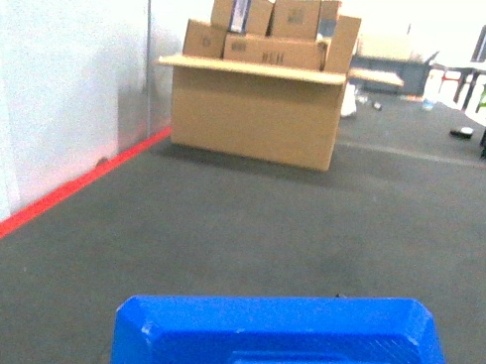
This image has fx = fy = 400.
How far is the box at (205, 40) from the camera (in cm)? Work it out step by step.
Real size ~ 11.3 cm
Edges: (185, 36), (224, 44)
Apparent size = sqrt((224 - 185)**2 + (44 - 36)**2) = 40 px
Distance from the camera = focal length * real size / apparent size = 400 * 11.3 / 40 = 113.0 cm
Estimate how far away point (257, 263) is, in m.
0.65
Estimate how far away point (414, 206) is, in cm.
92.8
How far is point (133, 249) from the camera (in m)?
0.66
